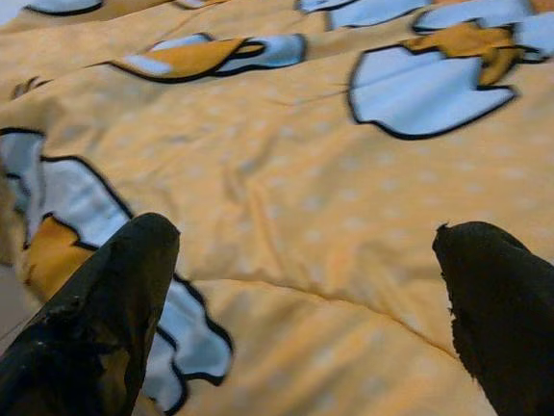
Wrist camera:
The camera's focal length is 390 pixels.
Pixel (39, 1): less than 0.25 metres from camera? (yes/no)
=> no
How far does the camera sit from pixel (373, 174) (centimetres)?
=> 26.1 centimetres
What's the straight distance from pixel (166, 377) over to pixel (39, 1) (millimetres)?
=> 469 millimetres
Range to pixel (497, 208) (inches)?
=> 9.1 inches
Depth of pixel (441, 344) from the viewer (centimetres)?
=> 19.8 centimetres
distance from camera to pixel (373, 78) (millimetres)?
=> 331 millimetres
